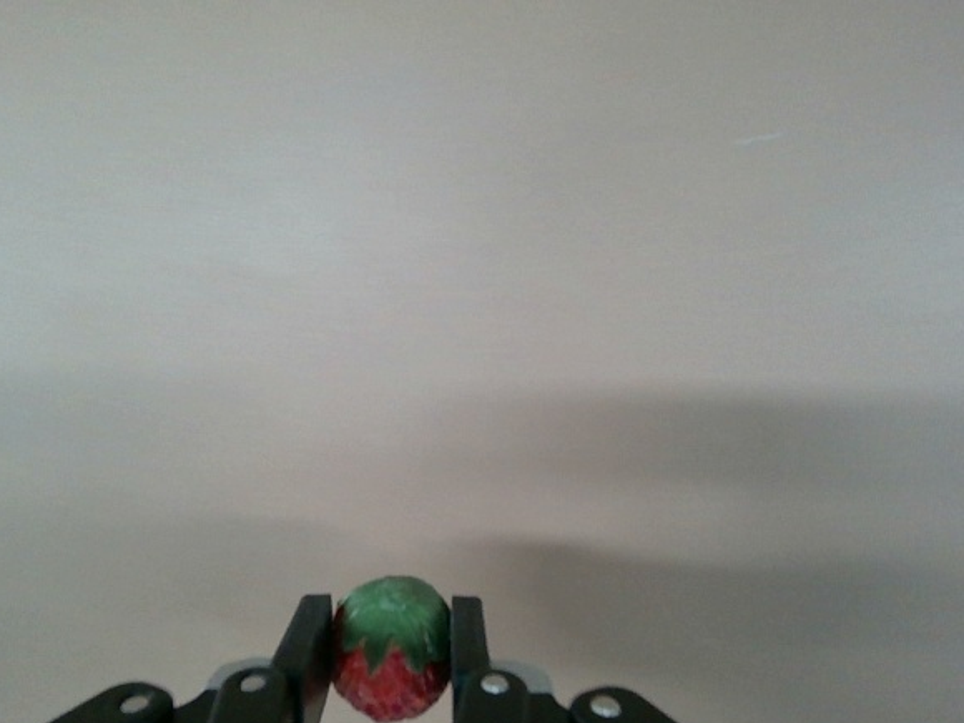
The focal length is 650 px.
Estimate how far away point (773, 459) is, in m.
0.224
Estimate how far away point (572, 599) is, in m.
0.242
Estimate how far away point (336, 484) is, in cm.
25.1
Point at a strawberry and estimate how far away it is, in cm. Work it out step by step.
Pixel: (393, 622)
Edges: (389, 577), (393, 720)
Span in pixels = sqrt((393 - 389)^2 + (720 - 577)^2) = 143 px
Real span ≈ 3.1 cm
Distance from the camera = focal length * real span / span in pixels = 650 * 3.1 / 143 = 14.1 cm
